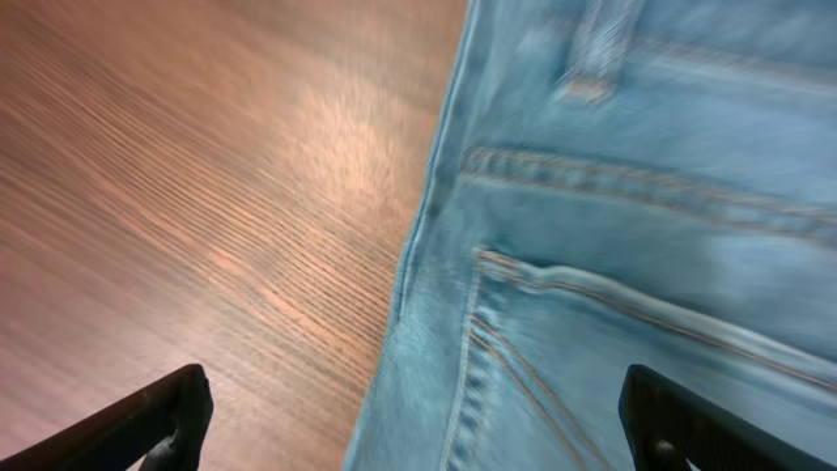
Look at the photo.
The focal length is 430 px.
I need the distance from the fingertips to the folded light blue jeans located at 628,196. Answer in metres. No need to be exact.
~0.13 meters

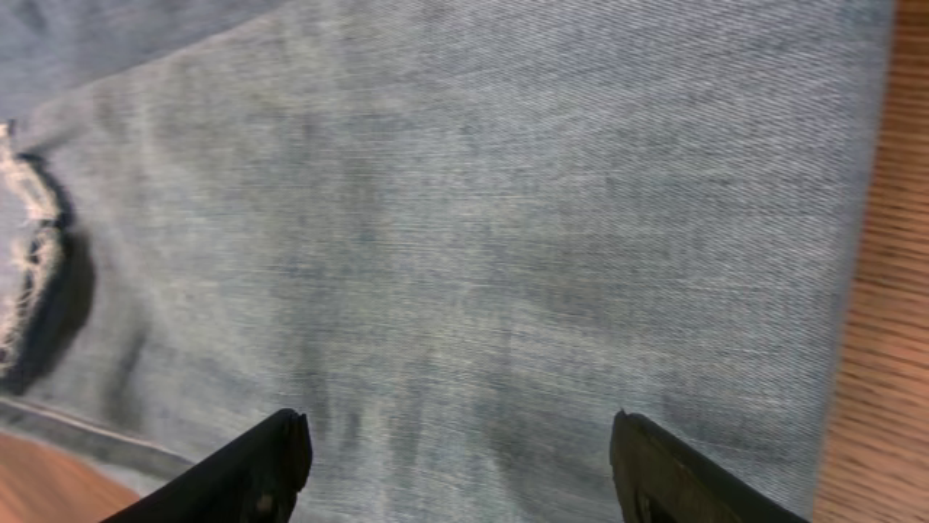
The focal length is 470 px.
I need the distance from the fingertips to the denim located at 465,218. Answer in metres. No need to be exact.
~0.07 meters

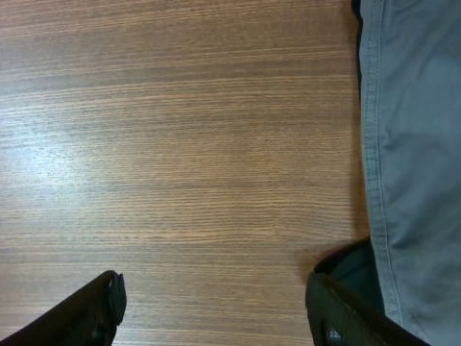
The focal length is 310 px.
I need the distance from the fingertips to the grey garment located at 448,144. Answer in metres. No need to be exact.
~0.27 meters

